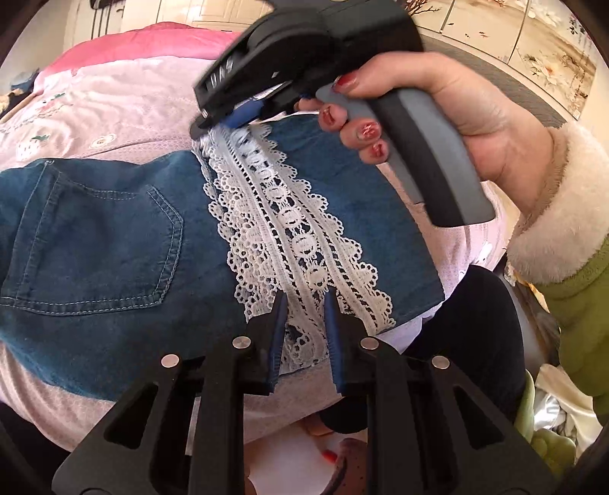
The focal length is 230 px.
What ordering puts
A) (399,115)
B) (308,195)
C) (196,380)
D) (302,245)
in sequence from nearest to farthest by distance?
(196,380) < (399,115) < (302,245) < (308,195)

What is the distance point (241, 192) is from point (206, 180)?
0.100 ft

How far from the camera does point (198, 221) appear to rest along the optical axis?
5.33 inches

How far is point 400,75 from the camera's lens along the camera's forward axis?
0.087 m

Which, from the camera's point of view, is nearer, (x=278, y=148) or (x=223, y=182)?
(x=223, y=182)

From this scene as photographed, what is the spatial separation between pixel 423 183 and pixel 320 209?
72 mm

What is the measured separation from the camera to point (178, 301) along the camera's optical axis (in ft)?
0.344

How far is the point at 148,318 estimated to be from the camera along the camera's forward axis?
0.094 m

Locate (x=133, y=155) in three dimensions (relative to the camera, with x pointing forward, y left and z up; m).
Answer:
(0.180, 0.176, 0.090)

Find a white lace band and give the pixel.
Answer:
(289, 228)

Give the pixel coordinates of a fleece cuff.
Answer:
(561, 219)

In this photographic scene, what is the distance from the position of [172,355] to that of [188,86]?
18.37 inches

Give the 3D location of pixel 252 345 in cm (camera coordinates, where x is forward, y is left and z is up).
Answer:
(7.4, 1.8, -3.5)

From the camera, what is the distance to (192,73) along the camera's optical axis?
392 millimetres

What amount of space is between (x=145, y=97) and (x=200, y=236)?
0.351 meters

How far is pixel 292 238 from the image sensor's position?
14.2 centimetres

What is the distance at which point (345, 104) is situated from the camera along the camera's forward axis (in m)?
0.117

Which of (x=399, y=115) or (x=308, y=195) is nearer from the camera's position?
(x=399, y=115)

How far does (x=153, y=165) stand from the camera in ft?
0.519
